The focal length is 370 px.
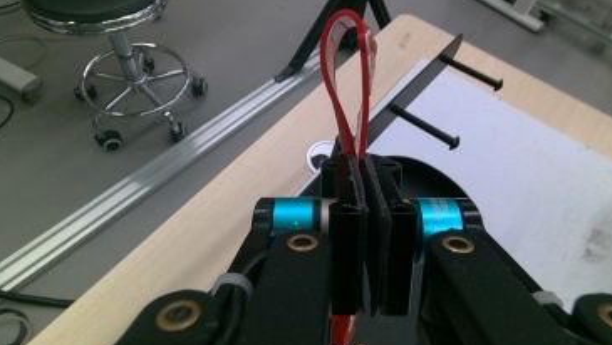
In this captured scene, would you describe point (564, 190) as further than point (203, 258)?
Yes

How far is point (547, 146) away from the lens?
457 mm

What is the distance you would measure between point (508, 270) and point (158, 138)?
1.225m

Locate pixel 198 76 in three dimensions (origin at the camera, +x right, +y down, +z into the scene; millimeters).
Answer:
(-368, -332, 1263)

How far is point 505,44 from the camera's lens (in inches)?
64.66

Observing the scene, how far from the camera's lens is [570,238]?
387 millimetres

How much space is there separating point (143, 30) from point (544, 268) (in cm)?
152.6

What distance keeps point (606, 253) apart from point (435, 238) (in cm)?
43.6

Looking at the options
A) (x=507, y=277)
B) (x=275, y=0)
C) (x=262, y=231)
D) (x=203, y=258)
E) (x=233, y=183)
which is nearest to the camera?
(x=507, y=277)

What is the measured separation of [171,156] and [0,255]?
476mm

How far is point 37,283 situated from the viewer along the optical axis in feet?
3.011

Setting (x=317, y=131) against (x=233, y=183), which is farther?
(x=317, y=131)

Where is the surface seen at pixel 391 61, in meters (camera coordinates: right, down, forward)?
(0.129, -0.168, 0.541)

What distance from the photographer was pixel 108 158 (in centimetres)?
111.5

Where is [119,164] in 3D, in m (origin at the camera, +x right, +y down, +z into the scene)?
(-0.554, -0.023, 1.107)

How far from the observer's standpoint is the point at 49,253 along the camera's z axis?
945 millimetres

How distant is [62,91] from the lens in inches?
48.57

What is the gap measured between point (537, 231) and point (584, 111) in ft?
0.893

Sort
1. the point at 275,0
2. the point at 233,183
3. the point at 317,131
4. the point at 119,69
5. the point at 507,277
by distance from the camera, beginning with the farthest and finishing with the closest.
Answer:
the point at 275,0 → the point at 119,69 → the point at 317,131 → the point at 233,183 → the point at 507,277

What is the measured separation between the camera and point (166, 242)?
1.198 feet

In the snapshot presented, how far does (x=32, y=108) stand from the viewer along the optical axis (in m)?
1.186

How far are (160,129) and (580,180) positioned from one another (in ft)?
3.662

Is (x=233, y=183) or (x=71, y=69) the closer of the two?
(x=233, y=183)
